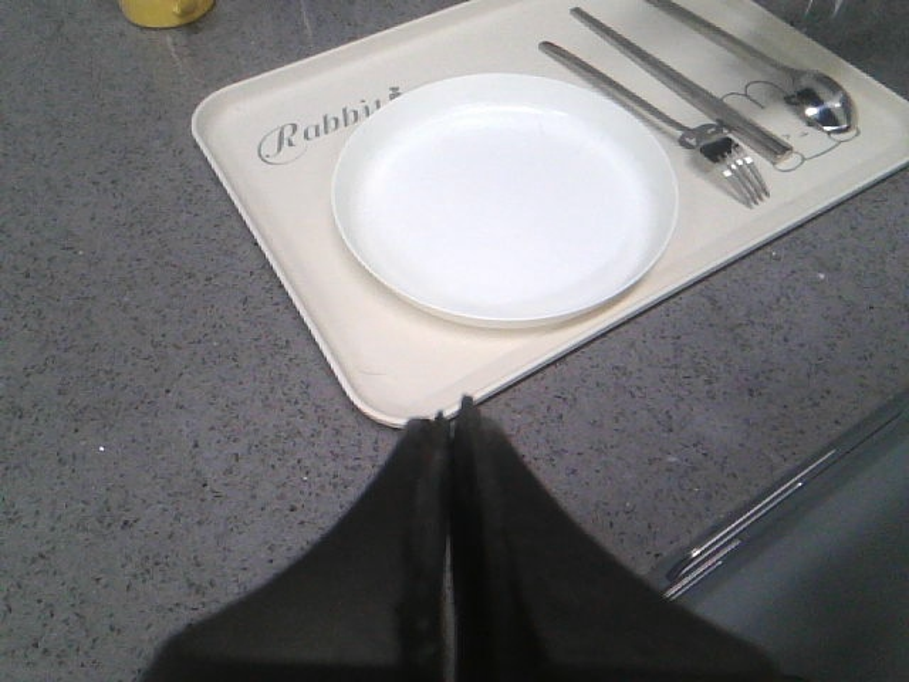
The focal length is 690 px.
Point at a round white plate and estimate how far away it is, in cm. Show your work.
Pixel: (506, 199)
Endpoints: (333, 200), (676, 200)
Span in pixels = 676 − 333 = 343 px
Actual span ≈ 18.1 cm
Depth = focal length × actual span ÷ span in pixels = 690 × 18.1 ÷ 343 = 36.4 cm
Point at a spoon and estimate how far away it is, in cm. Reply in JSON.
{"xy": [821, 100], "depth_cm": 42.9}
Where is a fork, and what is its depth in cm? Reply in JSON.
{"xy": [712, 141], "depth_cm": 40.6}
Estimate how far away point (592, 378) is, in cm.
32.6
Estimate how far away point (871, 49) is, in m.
0.468
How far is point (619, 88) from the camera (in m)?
0.443
